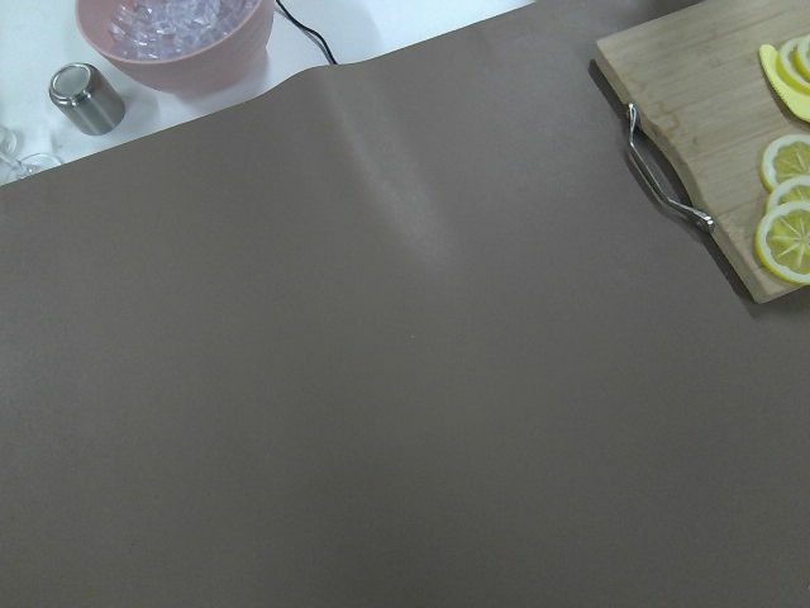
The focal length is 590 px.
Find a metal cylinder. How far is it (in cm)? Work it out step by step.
Location: (87, 100)
Edge pixels: (67, 117), (106, 80)
Apparent size = sqrt((106 - 67)^2 + (117 - 80)^2) = 54 px
Actual size ≈ 5.7 cm
Distance from the camera = focal length * actual size / apparent size = 590 * 5.7 / 54 = 62.3 cm
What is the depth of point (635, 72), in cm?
45.6
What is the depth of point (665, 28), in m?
0.47
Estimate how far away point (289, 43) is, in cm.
65.2
